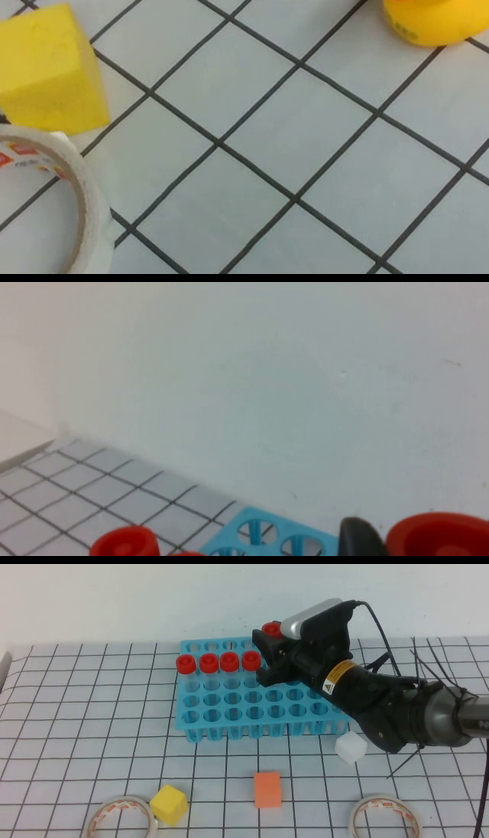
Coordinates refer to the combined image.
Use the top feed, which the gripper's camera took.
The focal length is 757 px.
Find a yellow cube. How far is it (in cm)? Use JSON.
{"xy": [44, 68], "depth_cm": 27.2}
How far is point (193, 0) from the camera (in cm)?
32.4
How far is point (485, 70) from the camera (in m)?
0.29
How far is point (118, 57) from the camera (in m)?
0.32
